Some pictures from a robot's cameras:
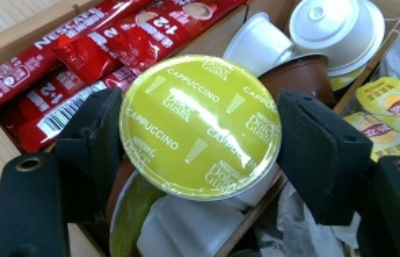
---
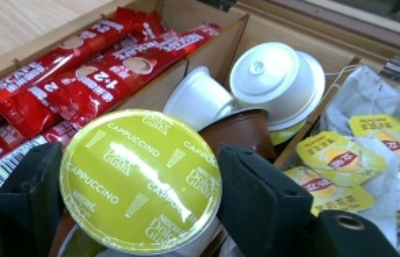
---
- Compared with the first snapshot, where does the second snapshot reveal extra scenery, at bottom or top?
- top
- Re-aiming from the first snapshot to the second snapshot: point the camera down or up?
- up
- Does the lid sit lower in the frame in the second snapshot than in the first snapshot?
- yes
